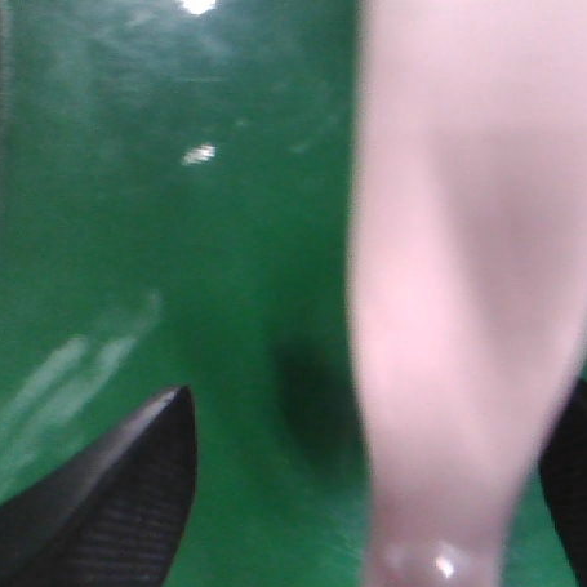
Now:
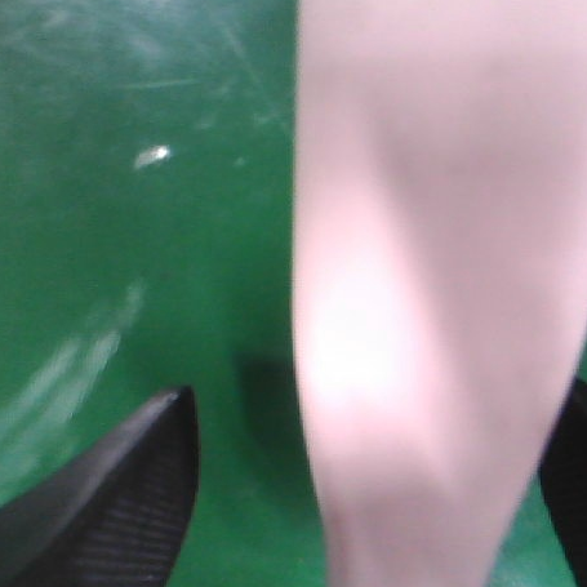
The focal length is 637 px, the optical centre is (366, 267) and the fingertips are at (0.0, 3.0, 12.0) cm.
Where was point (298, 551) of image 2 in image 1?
[326, 539]
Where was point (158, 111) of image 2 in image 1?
[221, 102]
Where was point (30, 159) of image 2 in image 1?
[109, 139]
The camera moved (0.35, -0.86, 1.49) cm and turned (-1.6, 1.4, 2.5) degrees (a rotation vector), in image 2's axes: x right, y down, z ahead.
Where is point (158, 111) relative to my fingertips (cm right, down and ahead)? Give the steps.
Match in image 1: (221, 102)
Lens distortion: small
With the camera's turn undone = (221, 102) rotated by (1.6, -1.4, -2.5) degrees = (196, 89)
Shift in x = 196 - 158 = 38 px
Pixels from centre = 196 - 366 = -170 px
Depth = (focal length * move right - pixels from centre * move ahead) / shift = (637 * 0.35 - (-170) * 1.49) / 38 = (222.95 - (-253.3)) / 38 = 476.25 / 38 = 12.5 cm
Right of the camera = (x - centre x) * depth / focal length = (158 - 366) * 12.5 / 637 = -4.1 cm
Down from the camera = (y - centre y) * depth / focal length = (111 - 267) * 12.5 / 637 = -3.1 cm
From the fingertips = (right, down, depth) - fingertips = (-4.1, -3.1, 12.5) - (0.0, 3.0, 12.0) = (-4.1, -6.1, 0.5) cm
Between the fingers? no
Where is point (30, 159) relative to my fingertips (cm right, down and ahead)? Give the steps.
Match in image 1: (109, 139)
Lens distortion: small
With the camera's turn undone = (109, 139) rotated by (1.6, -1.4, -2.5) degrees = (83, 131)
Shift in x = 83 - 30 = 53 px
Pixels from centre = 83 - 366 = -283 px
Depth = (focal length * move right - pixels from centre * move ahead) / shift = (637 * 0.35 - (-283) * 1.49) / 53 = (222.95 - (-421.67)) / 53 = 644.62 / 53 = 12.2 cm
Right of the camera = (x - centre x) * depth / focal length = (30 - 366) * 12.2 / 637 = -6.4 cm
Down from the camera = (y - centre y) * depth / focal length = (159 - 267) * 12.2 / 637 = -2.1 cm
From the fingertips = (right, down, depth) - fingertips = (-6.4, -2.1, 12.2) - (0.0, 3.0, 12.0) = (-6.4, -5.1, 0.2) cm
Between the fingers? no
